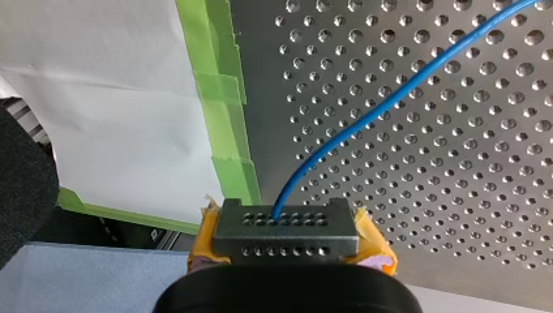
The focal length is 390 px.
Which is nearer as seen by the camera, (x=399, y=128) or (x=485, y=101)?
(x=485, y=101)

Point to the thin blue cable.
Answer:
(365, 118)

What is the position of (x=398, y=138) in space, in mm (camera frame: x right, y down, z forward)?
(92, -22, 300)

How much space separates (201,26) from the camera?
0.944 feet

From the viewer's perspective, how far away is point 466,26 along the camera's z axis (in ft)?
0.76

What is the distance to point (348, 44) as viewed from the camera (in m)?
0.26

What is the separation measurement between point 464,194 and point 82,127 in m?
0.39

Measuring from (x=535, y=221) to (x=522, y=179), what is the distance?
0.155ft

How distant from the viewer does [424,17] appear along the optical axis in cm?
23.4

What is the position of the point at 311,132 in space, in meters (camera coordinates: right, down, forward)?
(0.027, -0.029, 0.325)

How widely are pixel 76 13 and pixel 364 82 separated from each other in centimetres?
24.0

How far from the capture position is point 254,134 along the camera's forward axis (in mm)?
346

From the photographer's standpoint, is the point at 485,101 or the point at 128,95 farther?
the point at 128,95

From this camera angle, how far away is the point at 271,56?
0.937 feet

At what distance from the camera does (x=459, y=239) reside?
14.13 inches

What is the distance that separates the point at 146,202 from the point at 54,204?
0.15 metres

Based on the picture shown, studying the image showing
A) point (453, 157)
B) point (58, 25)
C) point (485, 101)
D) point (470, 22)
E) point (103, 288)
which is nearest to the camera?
point (470, 22)

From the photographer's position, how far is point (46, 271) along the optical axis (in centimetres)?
53.9
